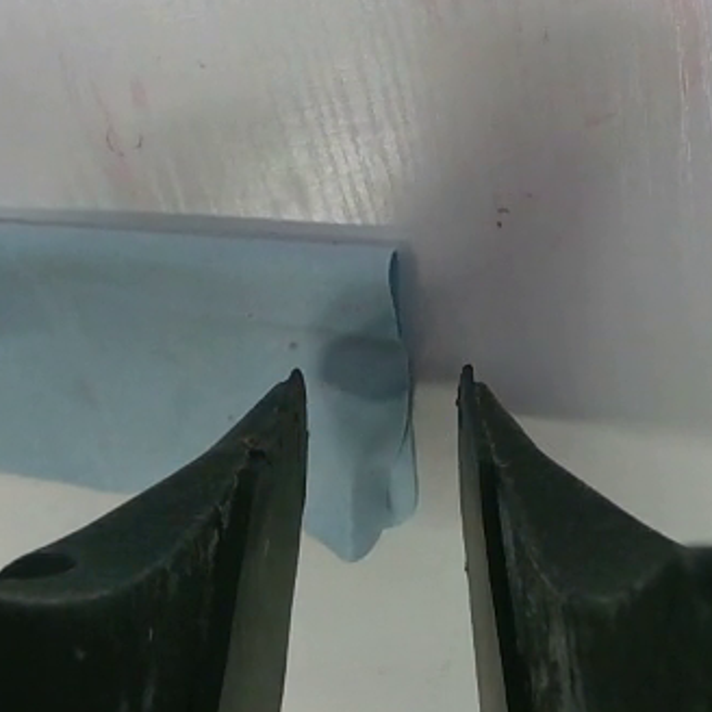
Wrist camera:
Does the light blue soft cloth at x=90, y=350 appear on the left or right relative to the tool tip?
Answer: Left
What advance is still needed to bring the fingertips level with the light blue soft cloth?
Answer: 2.1 cm
